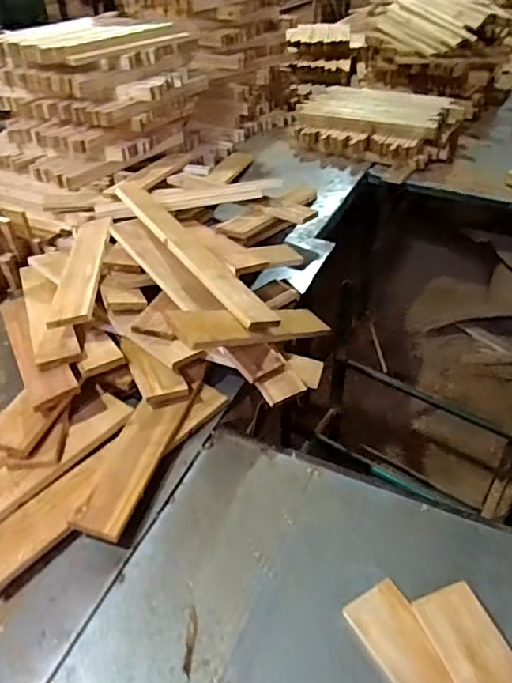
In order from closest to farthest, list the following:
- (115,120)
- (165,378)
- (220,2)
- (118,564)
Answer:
1. (118,564)
2. (165,378)
3. (115,120)
4. (220,2)

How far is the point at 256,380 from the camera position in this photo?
942 millimetres

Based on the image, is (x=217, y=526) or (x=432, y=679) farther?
(x=217, y=526)

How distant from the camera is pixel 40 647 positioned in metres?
0.682

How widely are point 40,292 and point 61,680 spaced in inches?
31.90

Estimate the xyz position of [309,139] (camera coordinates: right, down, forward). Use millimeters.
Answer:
(201, -760, 1989)

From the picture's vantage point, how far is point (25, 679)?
2.153 feet

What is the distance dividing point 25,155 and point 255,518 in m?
1.489

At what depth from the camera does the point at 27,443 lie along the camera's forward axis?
2.729 ft

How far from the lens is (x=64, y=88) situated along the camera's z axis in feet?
5.222

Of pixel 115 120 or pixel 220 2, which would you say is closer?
pixel 115 120

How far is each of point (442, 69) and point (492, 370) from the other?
50.77 inches

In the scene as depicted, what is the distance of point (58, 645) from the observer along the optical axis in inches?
26.92

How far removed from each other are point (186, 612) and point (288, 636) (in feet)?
0.460

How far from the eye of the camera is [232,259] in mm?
1132

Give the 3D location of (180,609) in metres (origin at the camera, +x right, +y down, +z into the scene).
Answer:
(-0.103, 0.364, 0.719)

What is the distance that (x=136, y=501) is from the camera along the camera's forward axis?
80.6 centimetres

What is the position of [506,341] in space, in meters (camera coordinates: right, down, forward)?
(0.988, -0.002, 2.087)

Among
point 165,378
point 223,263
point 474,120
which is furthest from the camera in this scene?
point 474,120

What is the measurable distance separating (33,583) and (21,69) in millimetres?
1535

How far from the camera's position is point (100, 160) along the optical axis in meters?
1.639

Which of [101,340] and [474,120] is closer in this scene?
[101,340]

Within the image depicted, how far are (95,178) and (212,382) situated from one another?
0.945 m
